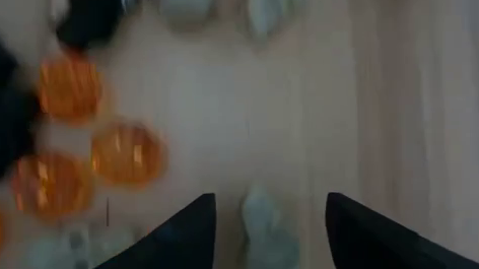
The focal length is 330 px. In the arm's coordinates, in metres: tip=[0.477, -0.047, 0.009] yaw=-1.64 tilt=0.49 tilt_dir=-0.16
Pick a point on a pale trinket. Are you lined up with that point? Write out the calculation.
Pale trinket: at (265, 242)
Where the gripper would land: (261, 206)
Offset right in the image: about 0.002 m
Offset up in the image: about -0.013 m
Image right, in the arm's axes = (cos(yaw), sin(yaw)) = (cos(-1.64), sin(-1.64)) = (-0.069, -0.998)
Image up, in the arm's axes = (-sin(yaw), cos(yaw)) = (0.998, -0.069)
Move = offset right * image right + offset up * image up = 0.002 * (-0.069, -0.998) + (-0.013) * (0.998, -0.069) = (-0.013, -0.001) m
Target = tip + move = (0.477, -0.047) + (-0.013, -0.001) = (0.464, -0.048) m
Distance to move = sqrt((-0.013)^2 + (-0.001)^2) = 0.013 m
Lined up (within 0.02 m)? 0.013 < 0.02, so yes
